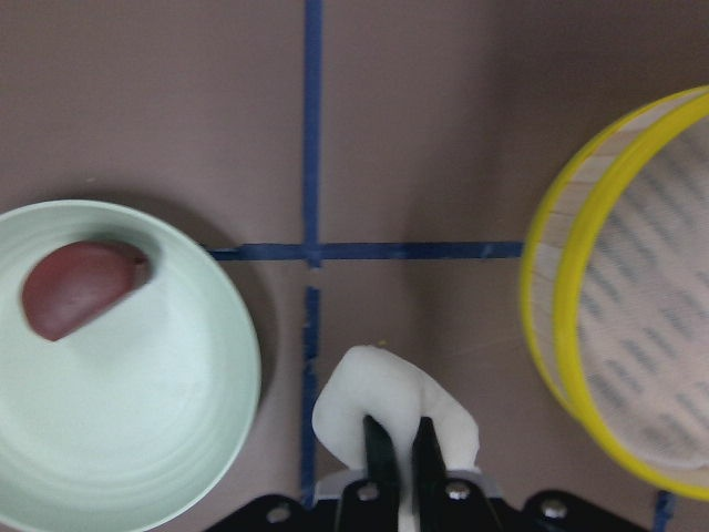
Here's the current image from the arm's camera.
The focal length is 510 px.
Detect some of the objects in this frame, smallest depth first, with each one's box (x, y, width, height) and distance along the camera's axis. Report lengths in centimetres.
- dark red plastic object: [21, 241, 129, 100], 26.8 cm
- yellow rimmed round container: [521, 86, 188, 414], 28.9 cm
- light green bowl: [0, 201, 260, 331], 32.1 cm

